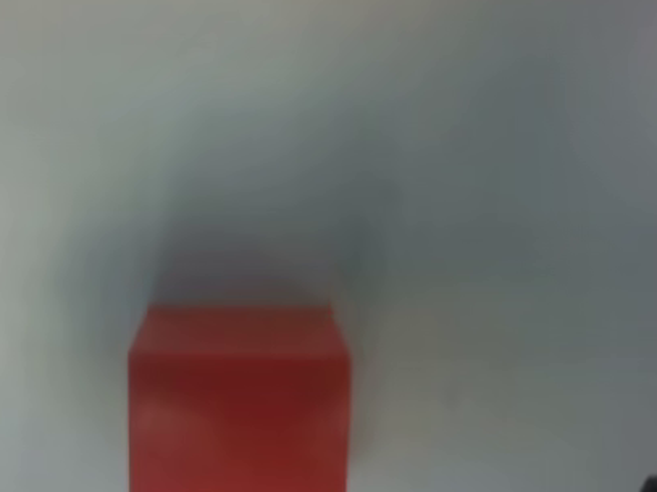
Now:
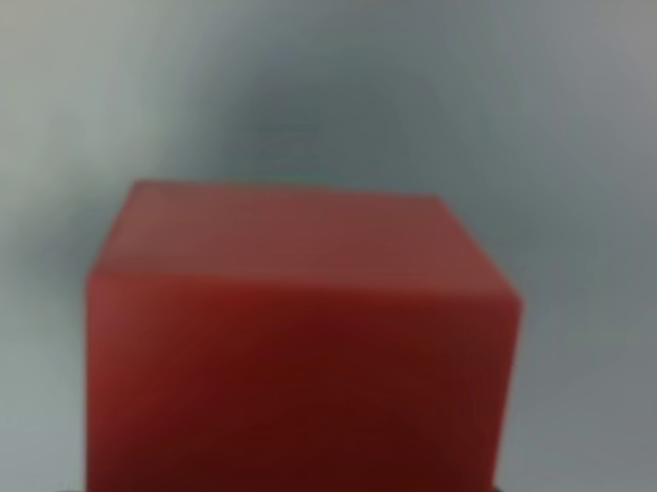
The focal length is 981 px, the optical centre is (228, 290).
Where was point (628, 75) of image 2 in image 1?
out of view
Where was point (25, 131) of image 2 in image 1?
out of view
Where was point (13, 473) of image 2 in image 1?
out of view
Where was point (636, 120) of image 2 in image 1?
out of view
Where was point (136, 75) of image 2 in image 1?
out of view
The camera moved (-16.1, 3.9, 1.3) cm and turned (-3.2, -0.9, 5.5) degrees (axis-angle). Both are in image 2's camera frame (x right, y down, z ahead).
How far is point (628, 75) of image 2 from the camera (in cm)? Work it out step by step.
In image 1: out of view, so can't triangulate
Depth by eye ≈ 19.7 cm
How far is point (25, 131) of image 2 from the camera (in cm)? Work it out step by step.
In image 1: out of view, so can't triangulate
Depth by eye ≈ 20.0 cm
